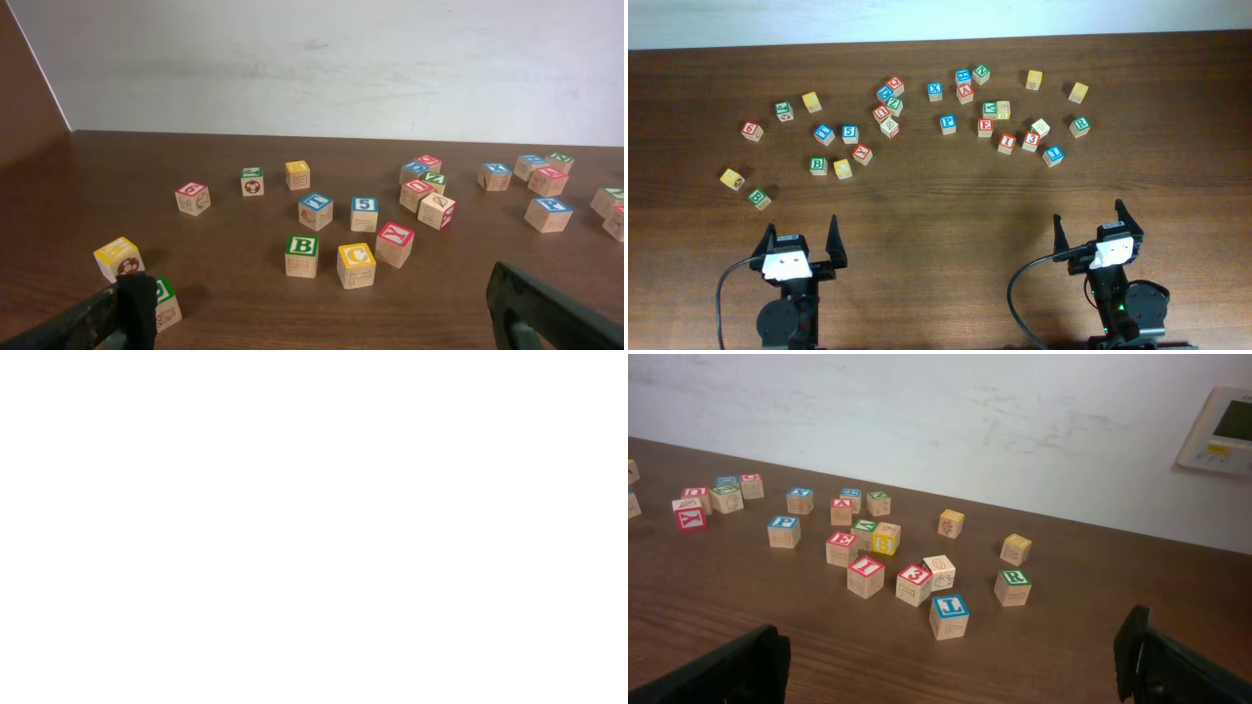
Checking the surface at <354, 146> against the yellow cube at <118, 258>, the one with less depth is the yellow cube at <118, 258>.
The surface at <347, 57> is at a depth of 555 mm.
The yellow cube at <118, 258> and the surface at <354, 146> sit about 415 mm from each other.
